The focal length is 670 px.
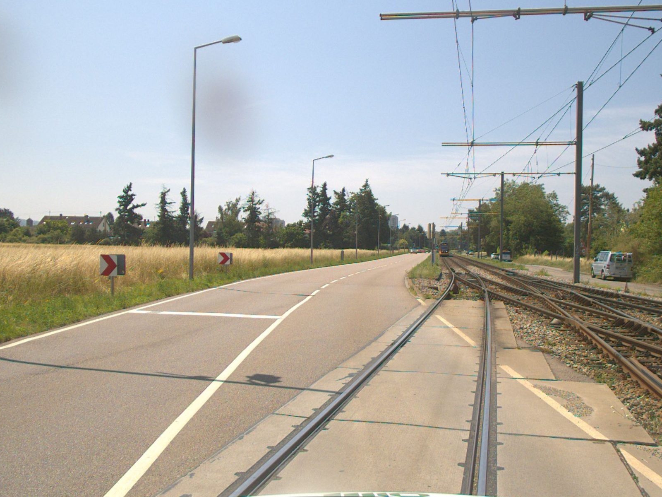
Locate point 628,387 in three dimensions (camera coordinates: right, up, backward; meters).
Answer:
(3.81, -1.70, -8.51)

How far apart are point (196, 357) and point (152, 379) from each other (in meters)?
1.56

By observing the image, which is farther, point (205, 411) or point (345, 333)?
point (345, 333)

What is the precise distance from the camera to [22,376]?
7.70 m

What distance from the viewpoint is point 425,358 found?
9.50 metres

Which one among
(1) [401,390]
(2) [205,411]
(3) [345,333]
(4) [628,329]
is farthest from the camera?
(4) [628,329]

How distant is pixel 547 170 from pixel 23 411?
35154mm

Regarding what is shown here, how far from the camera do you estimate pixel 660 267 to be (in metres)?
42.1

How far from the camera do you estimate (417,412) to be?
21.0 feet

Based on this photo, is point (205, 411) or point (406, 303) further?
point (406, 303)

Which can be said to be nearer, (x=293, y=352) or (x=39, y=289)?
(x=293, y=352)

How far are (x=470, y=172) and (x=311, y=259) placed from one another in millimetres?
19389

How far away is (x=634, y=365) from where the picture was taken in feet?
31.1

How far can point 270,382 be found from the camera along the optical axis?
7.77 m

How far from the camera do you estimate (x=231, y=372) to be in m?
8.31

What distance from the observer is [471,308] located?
17818mm

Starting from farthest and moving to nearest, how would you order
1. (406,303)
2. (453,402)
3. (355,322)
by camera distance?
(406,303) → (355,322) → (453,402)

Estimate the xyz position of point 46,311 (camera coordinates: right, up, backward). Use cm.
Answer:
(-588, -124, -1392)

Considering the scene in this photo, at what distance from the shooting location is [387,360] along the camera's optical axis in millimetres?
9491

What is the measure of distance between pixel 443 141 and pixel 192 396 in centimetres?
3337

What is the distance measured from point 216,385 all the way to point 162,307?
8953mm

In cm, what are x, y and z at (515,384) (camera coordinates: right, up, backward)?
(217, -153, -785)

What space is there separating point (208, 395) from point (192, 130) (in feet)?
61.5
